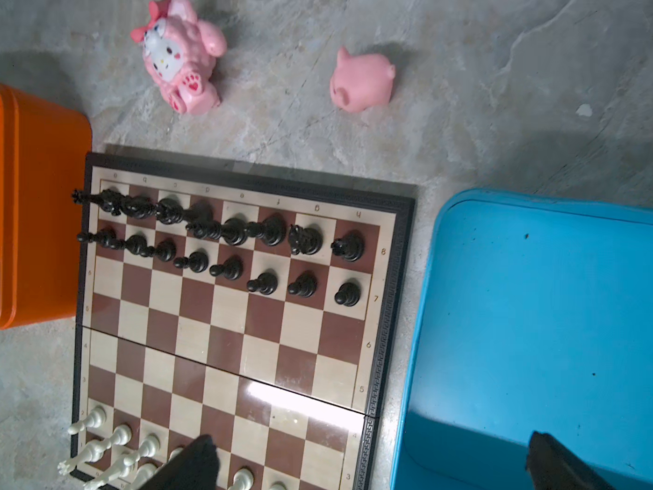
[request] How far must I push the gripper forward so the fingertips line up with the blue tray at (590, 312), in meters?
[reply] 0.104 m
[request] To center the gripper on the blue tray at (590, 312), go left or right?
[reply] right
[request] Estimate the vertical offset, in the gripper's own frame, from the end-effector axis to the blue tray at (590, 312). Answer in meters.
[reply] down 0.023 m
